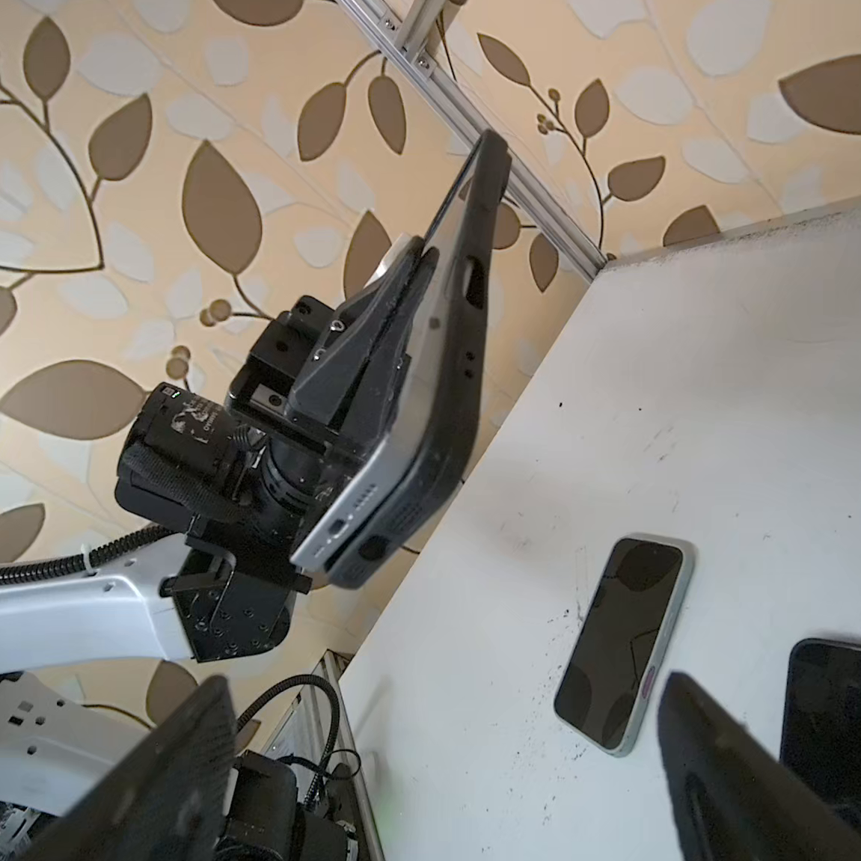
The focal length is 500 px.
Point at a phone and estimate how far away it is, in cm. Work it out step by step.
Location: (619, 648)
Opposite edges: (582, 625), (664, 654)
Apparent size = √((664 − 582)² + (654 − 625)²) = 87 px
Real size ≈ 6.9 cm
Depth = focal length × real size / apparent size = 500 × 6.9 / 87 = 39.7 cm
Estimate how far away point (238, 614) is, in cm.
29.7
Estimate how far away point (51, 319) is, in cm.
61.5
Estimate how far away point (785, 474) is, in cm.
37.1
